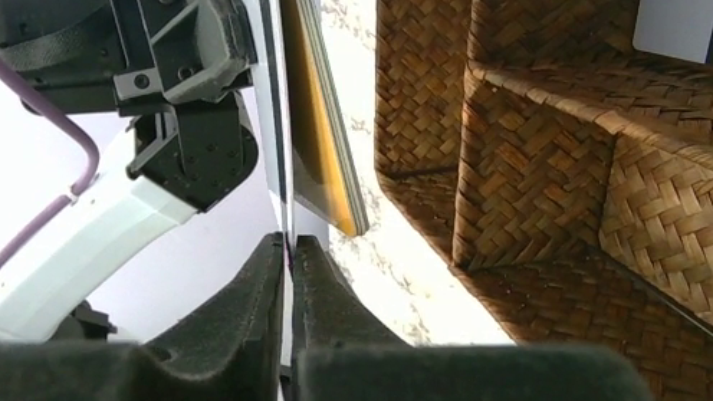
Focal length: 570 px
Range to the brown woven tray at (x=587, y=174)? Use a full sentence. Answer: The brown woven tray has a depth from the camera of 25.9 centimetres.
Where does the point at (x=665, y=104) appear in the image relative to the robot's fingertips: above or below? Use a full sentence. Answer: In the image, the point at (x=665, y=104) is above the robot's fingertips.
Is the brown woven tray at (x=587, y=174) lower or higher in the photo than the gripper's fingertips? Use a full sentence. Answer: In the photo, the brown woven tray at (x=587, y=174) appears higher than the gripper's fingertips.
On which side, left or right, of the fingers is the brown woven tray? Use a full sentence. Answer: Compared with the jaws, the brown woven tray is off to the right.
